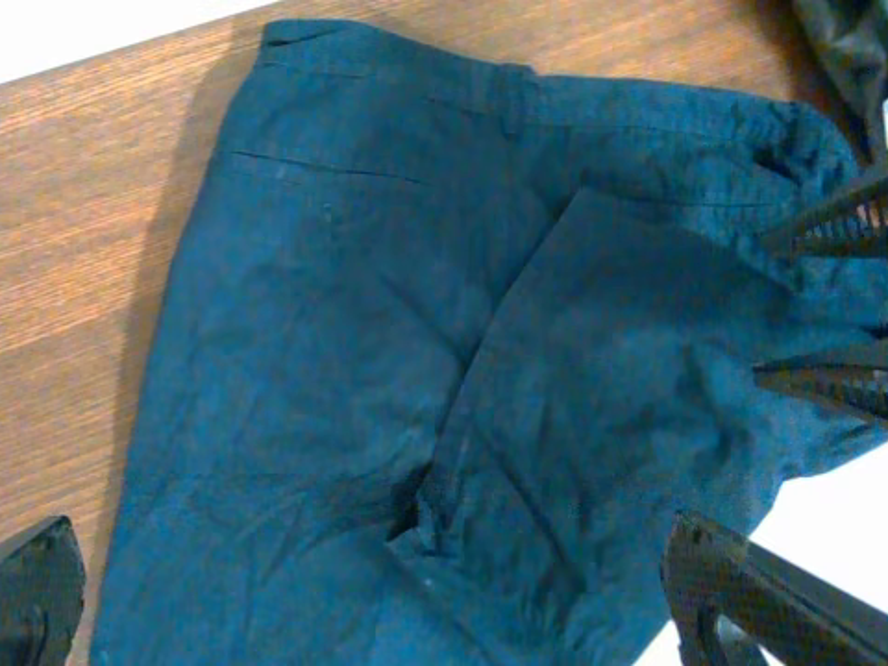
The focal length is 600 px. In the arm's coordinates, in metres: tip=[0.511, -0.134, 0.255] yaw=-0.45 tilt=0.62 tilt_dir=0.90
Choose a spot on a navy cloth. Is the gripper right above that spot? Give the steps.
Navy cloth: pixel (480, 304)
Spot straight below the gripper: (305, 456)
Error right in the picture ≈ 0.105 m
Error up in the picture ≈ 0.092 m
Picture right, in the arm's axes = (cos(yaw), sin(yaw)) = (cos(-0.45), sin(-0.45)) = (0.900, -0.435)
Picture up, in the arm's axes = (-sin(yaw), cos(yaw)) = (0.435, 0.900)
Move = error right * picture right + error up * picture up = 0.105 * (0.900, -0.435) + 0.092 * (0.435, 0.900) = (0.135, 0.037) m
New position = tip + move = (0.511, -0.134) + (0.135, 0.037) = (0.646, -0.097) m
Length of the move = sqrt(0.135^2 + 0.037^2) = 0.140 m
Lined up (within 0.02 m)? 0.140 >= 0.02, so no
